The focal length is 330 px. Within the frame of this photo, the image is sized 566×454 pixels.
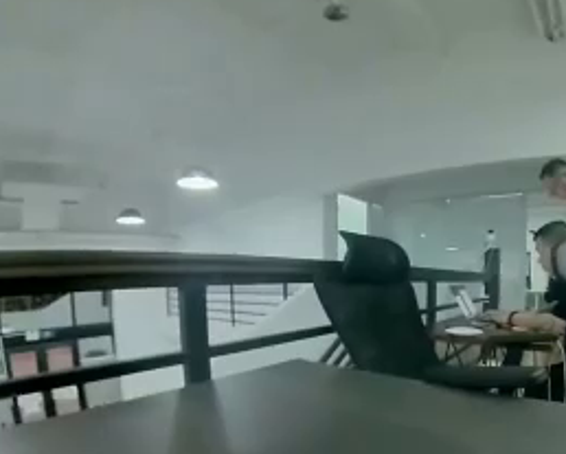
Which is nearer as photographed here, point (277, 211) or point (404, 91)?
point (404, 91)

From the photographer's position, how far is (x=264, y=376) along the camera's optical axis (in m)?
0.68

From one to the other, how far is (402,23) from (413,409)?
3705 millimetres

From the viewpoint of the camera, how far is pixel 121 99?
436.2 centimetres

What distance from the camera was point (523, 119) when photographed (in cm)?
268.6

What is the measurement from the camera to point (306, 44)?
11.917 feet

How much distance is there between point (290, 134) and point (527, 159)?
9.962ft

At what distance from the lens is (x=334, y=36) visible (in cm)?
346.0

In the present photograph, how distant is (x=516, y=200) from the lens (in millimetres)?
3838

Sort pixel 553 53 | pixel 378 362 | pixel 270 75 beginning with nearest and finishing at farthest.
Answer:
1. pixel 378 362
2. pixel 553 53
3. pixel 270 75

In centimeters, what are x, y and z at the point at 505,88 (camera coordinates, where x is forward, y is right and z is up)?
(282.9, 207.8, 150.1)

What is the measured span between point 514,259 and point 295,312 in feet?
10.47

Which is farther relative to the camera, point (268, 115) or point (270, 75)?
point (268, 115)

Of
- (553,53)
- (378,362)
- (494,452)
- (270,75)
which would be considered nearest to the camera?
(494,452)

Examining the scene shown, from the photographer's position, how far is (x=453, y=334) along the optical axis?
1.11 m

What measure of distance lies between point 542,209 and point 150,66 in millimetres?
5111

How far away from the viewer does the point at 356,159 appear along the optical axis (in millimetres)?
3990

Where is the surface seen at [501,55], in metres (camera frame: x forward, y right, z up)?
(2.892, 2.071, 1.892)

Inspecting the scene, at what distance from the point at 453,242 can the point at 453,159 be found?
5.541ft

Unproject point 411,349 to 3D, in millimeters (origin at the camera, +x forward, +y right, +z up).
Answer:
(983, 418, -400)

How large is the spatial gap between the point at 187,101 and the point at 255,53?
1.26m

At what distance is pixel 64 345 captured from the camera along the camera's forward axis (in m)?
6.19

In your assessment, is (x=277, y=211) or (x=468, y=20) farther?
(x=277, y=211)
